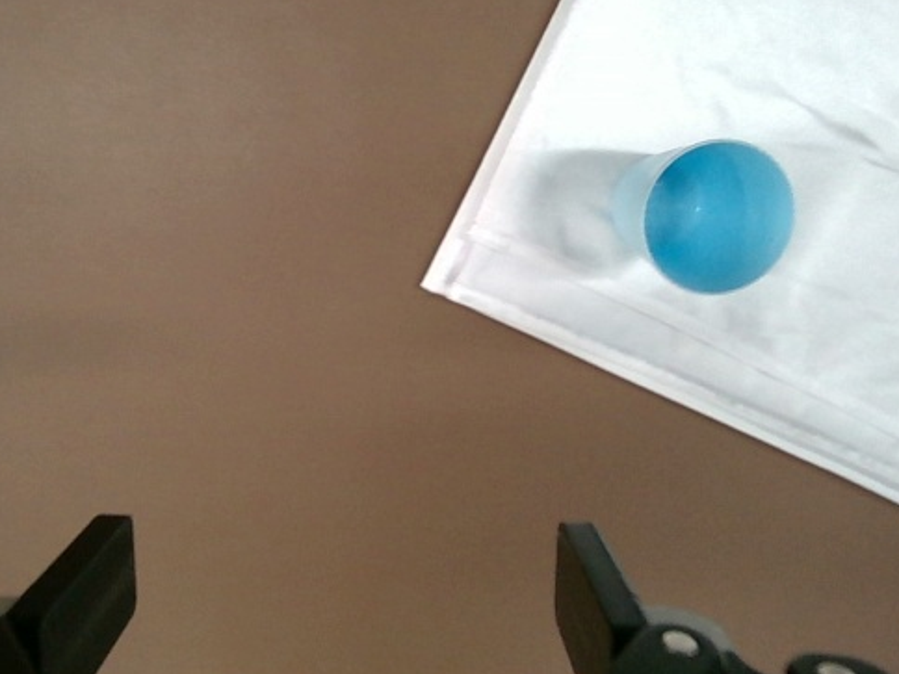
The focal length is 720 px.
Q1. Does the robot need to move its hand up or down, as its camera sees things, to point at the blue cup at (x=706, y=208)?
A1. up

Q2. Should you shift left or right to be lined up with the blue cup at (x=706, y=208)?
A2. right

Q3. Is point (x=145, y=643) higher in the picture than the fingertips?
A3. no

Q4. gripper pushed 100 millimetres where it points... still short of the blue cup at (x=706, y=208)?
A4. yes

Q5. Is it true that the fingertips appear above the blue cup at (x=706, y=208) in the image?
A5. no

